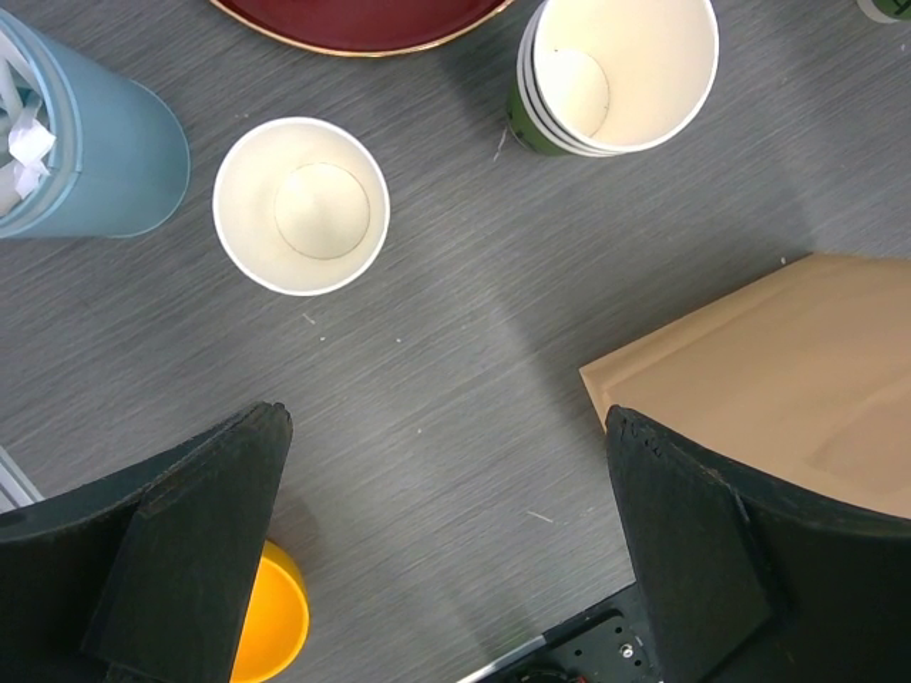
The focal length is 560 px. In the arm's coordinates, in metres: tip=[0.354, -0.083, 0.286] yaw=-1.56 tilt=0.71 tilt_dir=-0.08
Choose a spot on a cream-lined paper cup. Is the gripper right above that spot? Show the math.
Cream-lined paper cup: at (302, 195)
Spot straight below the gripper: (419, 309)
Offset right in the image ≈ -0.076 m
Offset up in the image ≈ 0.078 m
Image right, in the arm's axes = (cos(yaw), sin(yaw)) = (cos(-1.56), sin(-1.56)) = (0.011, -1.000)
Image up, in the arm's axes = (-sin(yaw), cos(yaw)) = (1.000, 0.011)
Move = offset right × image right + offset up × image up = -0.076 × (0.011, -1.000) + 0.078 × (1.000, 0.011) = (0.077, 0.077) m
Goal = tip + move = (0.354, -0.083) + (0.077, 0.077) = (0.431, -0.006) m
Length of the move = √(0.077² + 0.077²) = 0.109 m
Lined up (within 0.02 m)? 0.109 ≥ 0.02, so no
